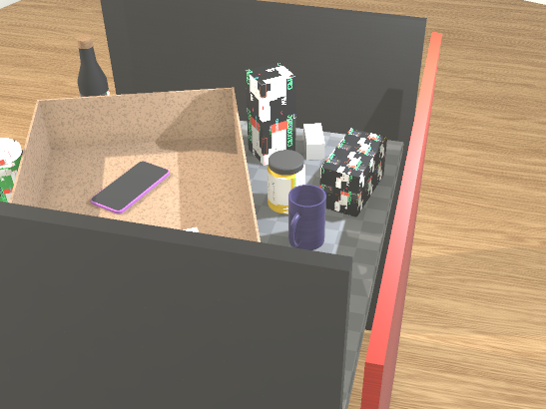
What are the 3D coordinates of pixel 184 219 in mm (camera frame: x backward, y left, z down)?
(-1346, 167, 29)

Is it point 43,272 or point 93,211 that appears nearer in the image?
point 43,272

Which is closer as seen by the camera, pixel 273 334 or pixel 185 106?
pixel 273 334

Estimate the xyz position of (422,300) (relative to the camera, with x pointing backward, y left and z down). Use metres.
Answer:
(-2.274, -0.485, 0.312)

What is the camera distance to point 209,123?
1555 mm

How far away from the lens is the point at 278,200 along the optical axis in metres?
1.33

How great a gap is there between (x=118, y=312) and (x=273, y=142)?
0.77 m

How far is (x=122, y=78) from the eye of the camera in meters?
1.85

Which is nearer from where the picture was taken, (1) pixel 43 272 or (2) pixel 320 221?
(1) pixel 43 272

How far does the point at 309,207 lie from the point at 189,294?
1.741 feet

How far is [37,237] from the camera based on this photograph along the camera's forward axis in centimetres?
71.8

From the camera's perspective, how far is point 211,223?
133.6 centimetres

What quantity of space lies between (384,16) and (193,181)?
0.57 m

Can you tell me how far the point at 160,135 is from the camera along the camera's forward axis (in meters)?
1.56

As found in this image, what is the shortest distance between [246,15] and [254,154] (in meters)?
0.36

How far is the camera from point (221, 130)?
1.57m

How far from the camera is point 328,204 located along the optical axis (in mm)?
1360
